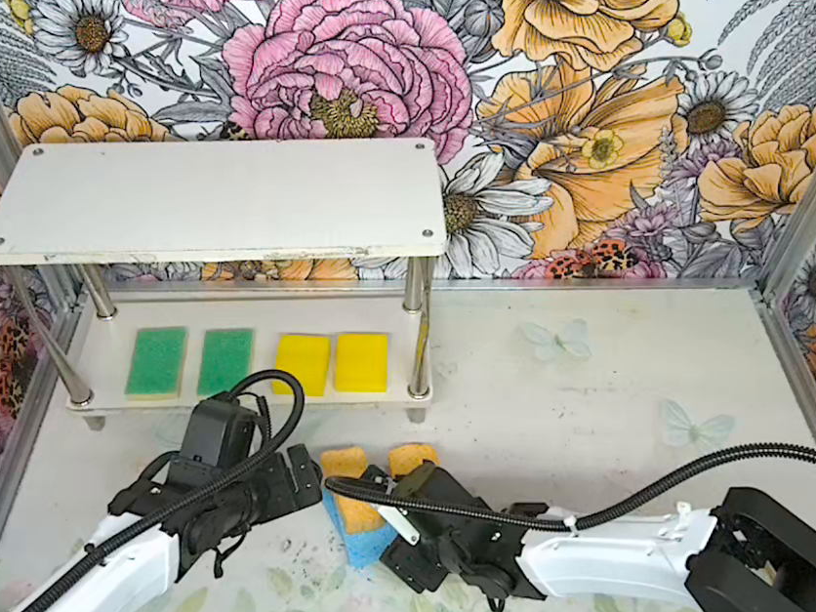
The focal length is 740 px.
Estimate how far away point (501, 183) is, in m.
1.13
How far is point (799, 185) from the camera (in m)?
1.15
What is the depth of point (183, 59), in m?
0.99
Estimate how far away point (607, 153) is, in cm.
110.4
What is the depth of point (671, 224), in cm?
120.2
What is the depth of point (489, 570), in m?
0.67
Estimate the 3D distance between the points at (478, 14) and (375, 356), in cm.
46.9
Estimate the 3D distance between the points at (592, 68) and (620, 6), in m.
0.08
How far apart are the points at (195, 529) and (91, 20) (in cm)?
69.9
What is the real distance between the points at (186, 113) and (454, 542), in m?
0.71
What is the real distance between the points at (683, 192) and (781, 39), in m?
0.25
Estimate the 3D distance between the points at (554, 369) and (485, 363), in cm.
10.6
